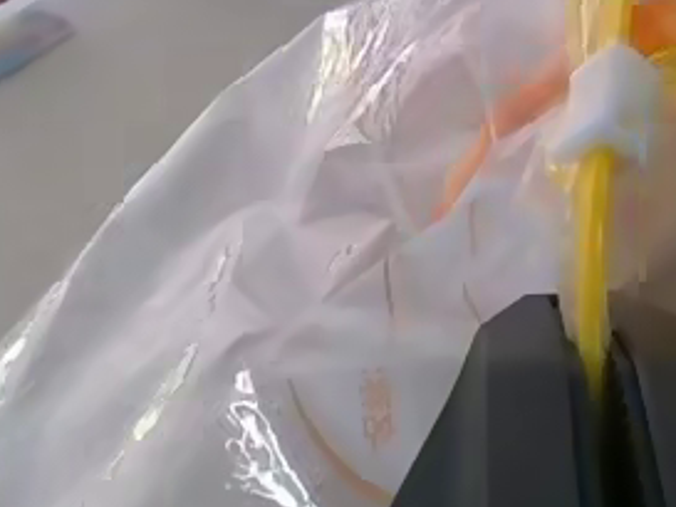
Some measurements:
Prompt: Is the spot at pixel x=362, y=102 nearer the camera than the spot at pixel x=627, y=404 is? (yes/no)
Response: No.

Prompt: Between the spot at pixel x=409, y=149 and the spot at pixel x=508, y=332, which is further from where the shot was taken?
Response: The spot at pixel x=409, y=149.

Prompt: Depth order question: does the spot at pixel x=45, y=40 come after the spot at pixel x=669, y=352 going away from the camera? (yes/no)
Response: Yes.

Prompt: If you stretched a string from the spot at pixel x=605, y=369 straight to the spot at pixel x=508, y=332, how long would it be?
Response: 9 millimeters.

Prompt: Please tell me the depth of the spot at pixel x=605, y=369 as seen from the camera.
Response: 80 millimeters.

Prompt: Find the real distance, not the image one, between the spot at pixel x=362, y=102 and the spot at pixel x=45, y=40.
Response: 273 millimeters.

